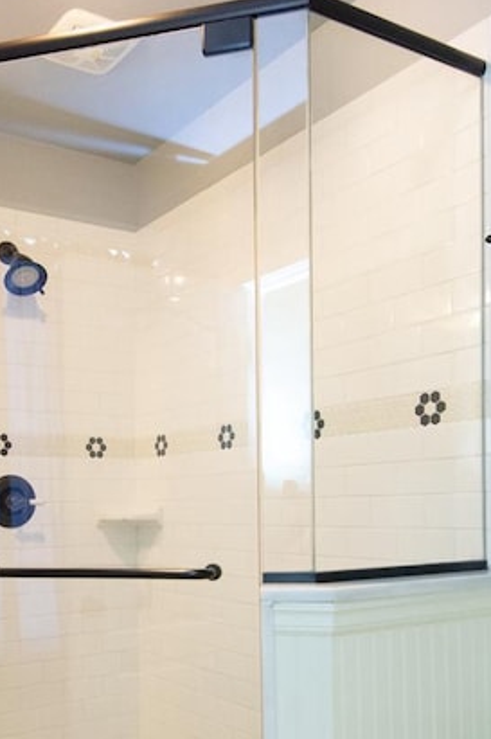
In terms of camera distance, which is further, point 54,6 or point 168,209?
point 168,209

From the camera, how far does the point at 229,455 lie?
2062 millimetres

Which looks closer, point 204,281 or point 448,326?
point 448,326

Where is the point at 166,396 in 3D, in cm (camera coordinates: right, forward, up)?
(-25, 228, -9)

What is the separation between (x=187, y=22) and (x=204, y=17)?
3 cm

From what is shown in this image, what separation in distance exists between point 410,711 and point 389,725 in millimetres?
62

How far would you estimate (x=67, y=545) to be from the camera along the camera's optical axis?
2094 millimetres

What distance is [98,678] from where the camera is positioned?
214 centimetres

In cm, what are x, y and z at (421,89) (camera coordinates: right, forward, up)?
(34, 178, 56)

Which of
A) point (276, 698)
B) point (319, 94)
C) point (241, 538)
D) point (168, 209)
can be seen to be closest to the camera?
point (276, 698)

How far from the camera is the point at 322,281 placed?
1.68m

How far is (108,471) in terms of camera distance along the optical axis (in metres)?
2.26

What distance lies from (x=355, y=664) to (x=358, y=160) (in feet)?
3.55

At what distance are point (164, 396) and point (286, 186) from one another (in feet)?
2.69

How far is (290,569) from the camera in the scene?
133 cm

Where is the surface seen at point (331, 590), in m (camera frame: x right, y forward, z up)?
(0.14, 1.25, -0.38)

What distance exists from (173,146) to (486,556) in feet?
4.70

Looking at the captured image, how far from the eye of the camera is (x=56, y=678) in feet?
6.72

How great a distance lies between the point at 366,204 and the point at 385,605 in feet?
2.97

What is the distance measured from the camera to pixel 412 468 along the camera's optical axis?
1692 mm

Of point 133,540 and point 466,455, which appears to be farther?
point 133,540

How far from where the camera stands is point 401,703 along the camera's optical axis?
1310mm

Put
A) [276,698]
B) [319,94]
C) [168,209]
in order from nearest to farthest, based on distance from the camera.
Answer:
[276,698]
[319,94]
[168,209]
